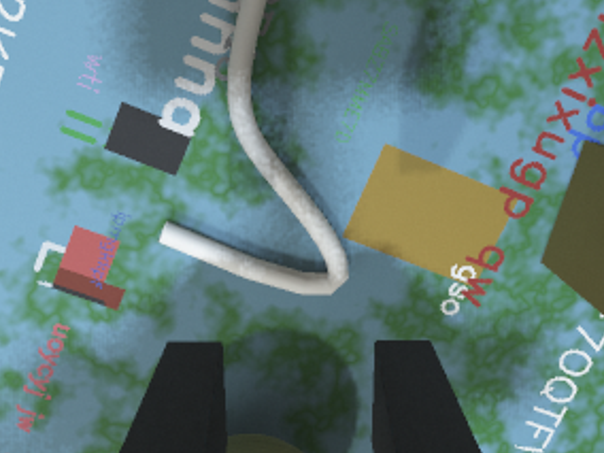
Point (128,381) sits 7.0 inches from the camera.
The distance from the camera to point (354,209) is 6.7 inches.
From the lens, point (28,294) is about 6.6 inches away.
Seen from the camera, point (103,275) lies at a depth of 6.6 inches.
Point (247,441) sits 6.5 inches from the camera.
